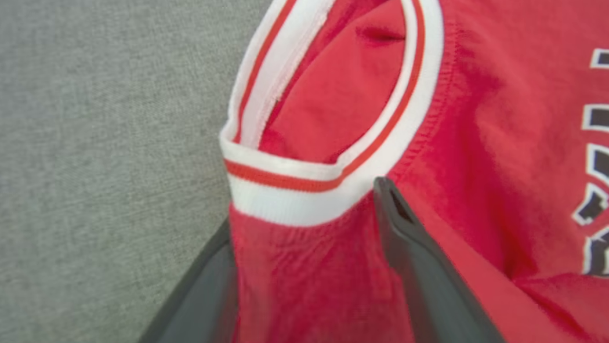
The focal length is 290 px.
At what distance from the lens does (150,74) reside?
0.115 m

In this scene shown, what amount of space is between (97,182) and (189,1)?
8.6cm

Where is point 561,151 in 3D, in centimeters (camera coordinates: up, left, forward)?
(0.7, -9.3, 9.6)

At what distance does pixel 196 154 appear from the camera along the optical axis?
4.35 inches

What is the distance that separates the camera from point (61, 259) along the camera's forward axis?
0.098 m

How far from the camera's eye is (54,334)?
9.3 cm

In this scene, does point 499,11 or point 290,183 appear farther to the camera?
point 499,11

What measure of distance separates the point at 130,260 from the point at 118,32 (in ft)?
0.307

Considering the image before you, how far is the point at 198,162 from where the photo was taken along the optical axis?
0.360ft

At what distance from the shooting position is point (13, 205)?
10.0cm

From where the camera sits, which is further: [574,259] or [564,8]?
[564,8]

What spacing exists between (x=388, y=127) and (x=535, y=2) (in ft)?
0.303

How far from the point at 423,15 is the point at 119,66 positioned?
0.420 feet

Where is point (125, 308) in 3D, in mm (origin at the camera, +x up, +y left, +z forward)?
(-47, 62, 98)

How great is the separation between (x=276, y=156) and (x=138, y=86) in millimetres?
66

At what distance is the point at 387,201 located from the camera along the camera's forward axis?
0.089 metres

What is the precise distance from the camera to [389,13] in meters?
0.118

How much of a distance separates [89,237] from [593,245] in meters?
0.172

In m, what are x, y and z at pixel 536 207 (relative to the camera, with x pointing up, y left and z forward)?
(-0.013, -0.081, 0.094)

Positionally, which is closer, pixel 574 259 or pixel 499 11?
pixel 574 259

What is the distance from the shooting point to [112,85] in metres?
0.113
